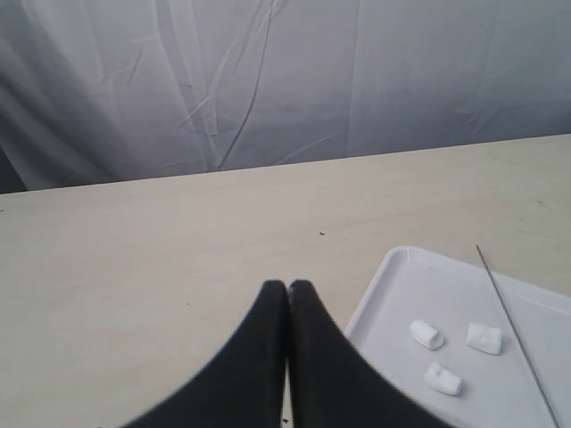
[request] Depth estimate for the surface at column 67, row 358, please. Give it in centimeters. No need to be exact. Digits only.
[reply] 38
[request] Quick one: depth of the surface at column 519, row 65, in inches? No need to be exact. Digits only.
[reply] 31
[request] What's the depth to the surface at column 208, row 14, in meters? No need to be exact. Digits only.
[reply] 0.66
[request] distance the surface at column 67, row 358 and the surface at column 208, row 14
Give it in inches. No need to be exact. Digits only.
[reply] 20
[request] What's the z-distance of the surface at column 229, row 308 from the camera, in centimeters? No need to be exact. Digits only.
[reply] 43
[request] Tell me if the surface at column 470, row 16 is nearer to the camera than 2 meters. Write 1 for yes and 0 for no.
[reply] 1
